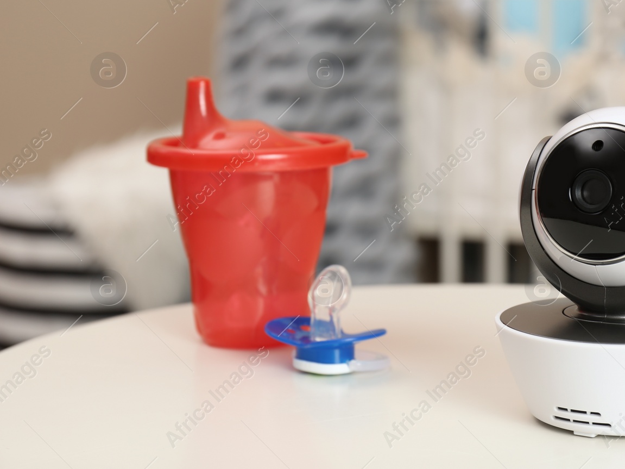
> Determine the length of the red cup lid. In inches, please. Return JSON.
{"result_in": 3.9}
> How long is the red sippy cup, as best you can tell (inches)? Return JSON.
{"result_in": 4.9}
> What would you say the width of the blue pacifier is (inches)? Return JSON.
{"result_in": 1.7}
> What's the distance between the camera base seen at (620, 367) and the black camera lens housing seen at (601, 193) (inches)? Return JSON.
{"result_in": 2.5}
